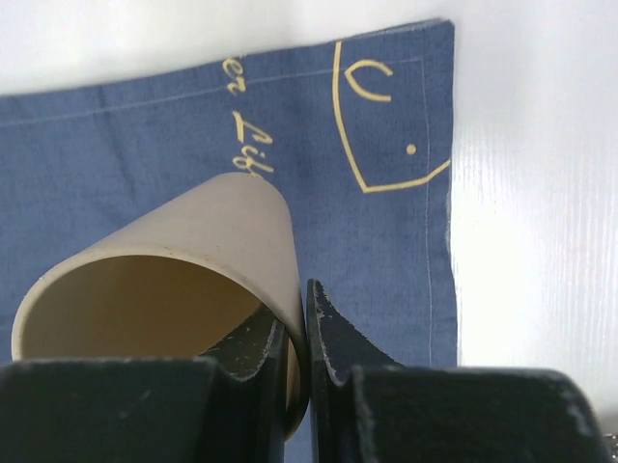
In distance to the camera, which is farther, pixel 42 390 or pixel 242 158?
pixel 242 158

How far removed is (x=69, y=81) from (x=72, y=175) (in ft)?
0.249

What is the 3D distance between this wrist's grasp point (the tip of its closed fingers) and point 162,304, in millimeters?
65

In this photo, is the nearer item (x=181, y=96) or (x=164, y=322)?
(x=164, y=322)

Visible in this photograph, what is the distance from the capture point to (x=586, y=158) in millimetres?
259

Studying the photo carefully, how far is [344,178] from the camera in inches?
11.26

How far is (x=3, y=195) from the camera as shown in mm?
335

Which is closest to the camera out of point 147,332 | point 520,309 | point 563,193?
point 147,332

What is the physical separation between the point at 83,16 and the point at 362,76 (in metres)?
0.224

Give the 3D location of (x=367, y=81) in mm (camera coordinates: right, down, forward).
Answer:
(41, -108, 265)

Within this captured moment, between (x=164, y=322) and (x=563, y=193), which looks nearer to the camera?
(x=164, y=322)

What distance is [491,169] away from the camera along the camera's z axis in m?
0.270

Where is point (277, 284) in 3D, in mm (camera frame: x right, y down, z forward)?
(-9, 15, 114)

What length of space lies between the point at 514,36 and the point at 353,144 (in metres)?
0.127

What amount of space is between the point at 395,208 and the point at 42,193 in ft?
0.994

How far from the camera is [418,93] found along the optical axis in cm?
26.3

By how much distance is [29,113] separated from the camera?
1.023ft

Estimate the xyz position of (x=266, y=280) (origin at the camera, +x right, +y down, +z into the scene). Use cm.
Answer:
(-1.2, 1.3, 11.0)

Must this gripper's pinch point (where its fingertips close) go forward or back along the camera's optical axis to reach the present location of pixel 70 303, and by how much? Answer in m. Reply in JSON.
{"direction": "back", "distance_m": 0.030}

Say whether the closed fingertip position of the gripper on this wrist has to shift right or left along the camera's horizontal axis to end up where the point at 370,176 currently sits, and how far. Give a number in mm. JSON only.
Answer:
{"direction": "right", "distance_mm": 49}

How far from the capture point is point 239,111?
28.6cm

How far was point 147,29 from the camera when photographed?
0.942ft

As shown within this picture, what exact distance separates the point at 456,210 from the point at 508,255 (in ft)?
0.171

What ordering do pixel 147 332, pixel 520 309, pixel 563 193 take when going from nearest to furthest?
pixel 147 332 → pixel 563 193 → pixel 520 309

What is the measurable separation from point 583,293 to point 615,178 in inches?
3.37

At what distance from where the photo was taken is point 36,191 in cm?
32.9

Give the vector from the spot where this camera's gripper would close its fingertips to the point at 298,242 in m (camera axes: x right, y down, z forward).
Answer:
(-0.004, -0.014, 0.154)
